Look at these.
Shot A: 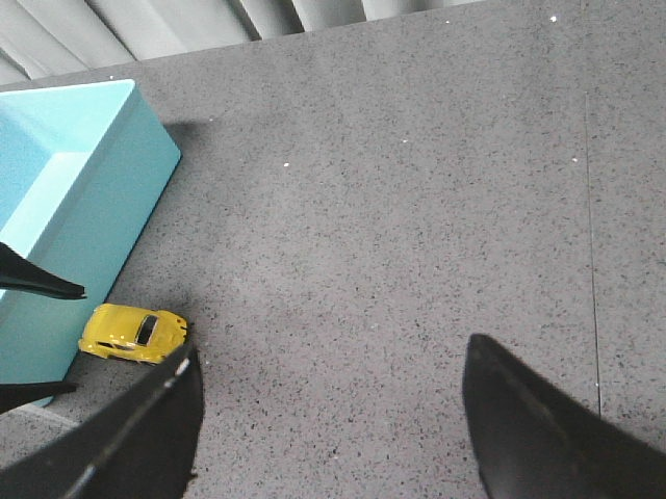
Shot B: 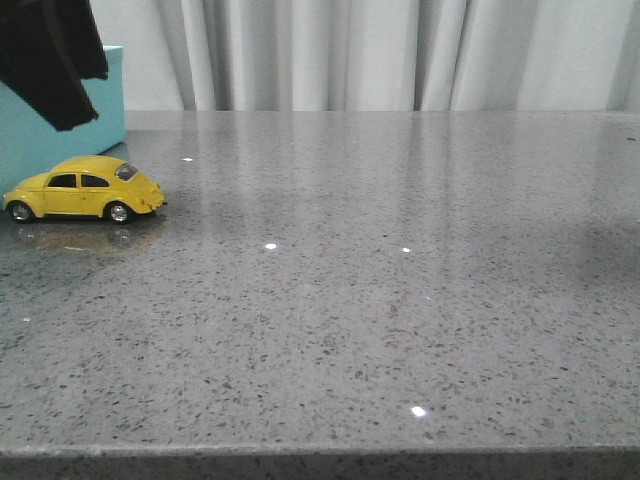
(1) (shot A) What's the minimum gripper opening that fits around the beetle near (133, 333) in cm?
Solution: 4.4 cm
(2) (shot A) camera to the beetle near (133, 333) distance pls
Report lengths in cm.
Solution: 43.0 cm
